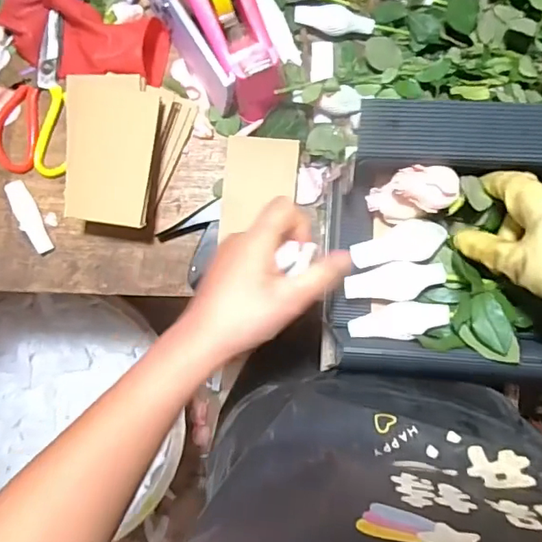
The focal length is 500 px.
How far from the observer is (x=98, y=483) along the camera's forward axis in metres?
0.341

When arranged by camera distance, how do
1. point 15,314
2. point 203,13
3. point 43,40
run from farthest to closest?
point 15,314 → point 43,40 → point 203,13

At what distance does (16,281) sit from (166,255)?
0.180 m

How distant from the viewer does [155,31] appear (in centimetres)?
53.4

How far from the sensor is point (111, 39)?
52.0cm

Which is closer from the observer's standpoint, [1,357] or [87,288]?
[87,288]

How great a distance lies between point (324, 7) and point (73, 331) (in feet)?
2.599

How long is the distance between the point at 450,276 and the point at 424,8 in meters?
0.310

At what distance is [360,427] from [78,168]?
375 mm

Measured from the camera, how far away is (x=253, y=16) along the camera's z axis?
489 mm

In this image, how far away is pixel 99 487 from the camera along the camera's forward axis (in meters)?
0.341

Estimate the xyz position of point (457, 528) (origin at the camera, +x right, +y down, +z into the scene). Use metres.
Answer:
(0.078, 0.108, 0.226)

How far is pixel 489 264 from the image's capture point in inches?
15.76

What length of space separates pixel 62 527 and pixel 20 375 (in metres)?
0.774

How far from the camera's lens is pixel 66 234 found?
22.34 inches

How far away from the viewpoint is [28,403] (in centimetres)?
100.7

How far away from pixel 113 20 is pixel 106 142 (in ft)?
0.483

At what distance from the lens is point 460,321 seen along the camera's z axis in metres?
0.421

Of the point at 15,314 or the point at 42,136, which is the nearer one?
the point at 42,136

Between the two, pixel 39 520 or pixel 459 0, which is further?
pixel 459 0

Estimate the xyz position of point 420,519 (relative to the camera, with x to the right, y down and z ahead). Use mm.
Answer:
(64, 107, 230)

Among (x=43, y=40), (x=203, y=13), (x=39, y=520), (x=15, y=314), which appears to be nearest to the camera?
(x=39, y=520)

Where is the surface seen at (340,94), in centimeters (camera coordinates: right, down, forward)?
(7.2, -18.5, 50.9)
